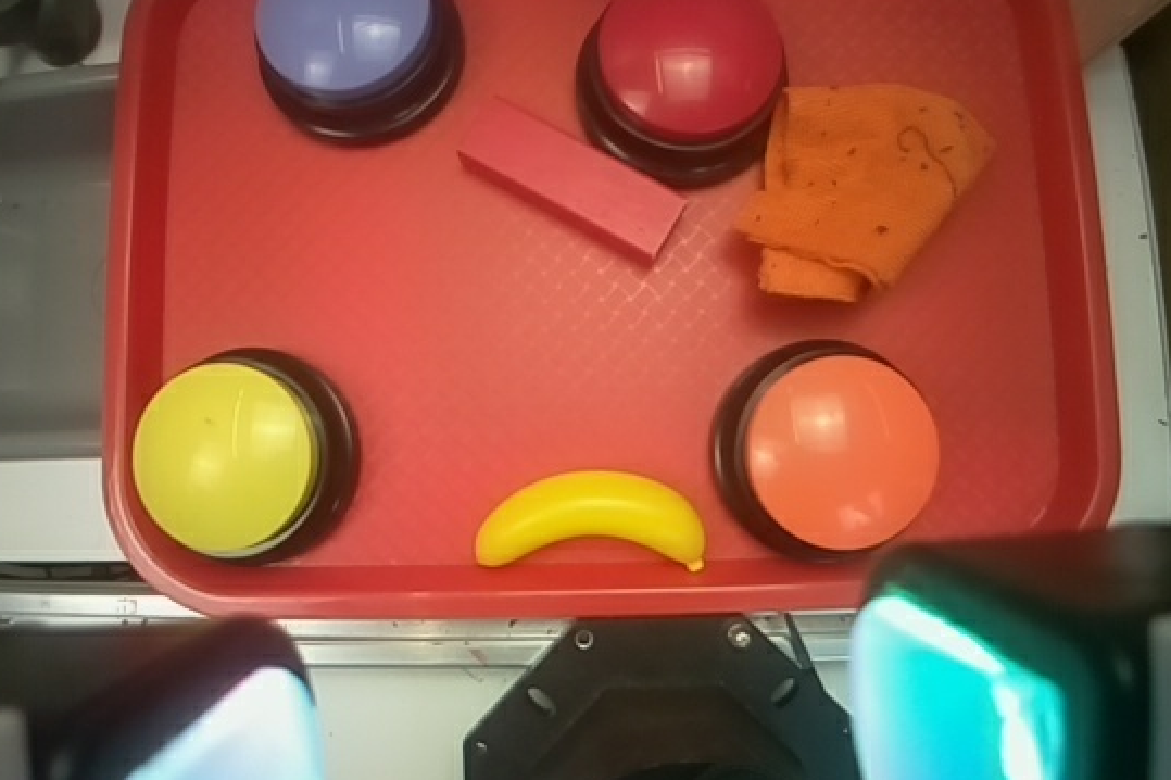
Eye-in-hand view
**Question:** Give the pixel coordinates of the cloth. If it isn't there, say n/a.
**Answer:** (867, 190)

